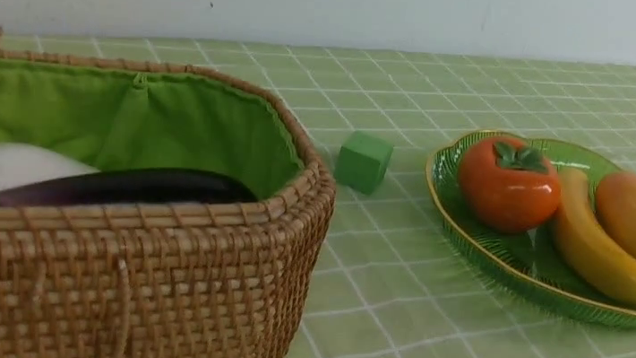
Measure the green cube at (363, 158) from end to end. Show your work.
True size ≈ 4.3 cm
Edges: (352, 188), (373, 135)
Size in pixels = √((373 - 352)² + (188 - 135)²) = 57 px
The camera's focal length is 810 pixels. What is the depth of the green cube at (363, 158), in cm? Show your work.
Distance = focal length × true size / size in pixels = 810 × 4.3 / 57 = 61.1 cm
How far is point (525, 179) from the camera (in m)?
0.586
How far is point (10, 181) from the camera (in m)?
0.375
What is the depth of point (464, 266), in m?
0.556
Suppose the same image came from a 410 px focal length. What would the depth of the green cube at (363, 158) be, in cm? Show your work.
Distance = focal length × true size / size in pixels = 410 × 4.3 / 57 = 30.9 cm
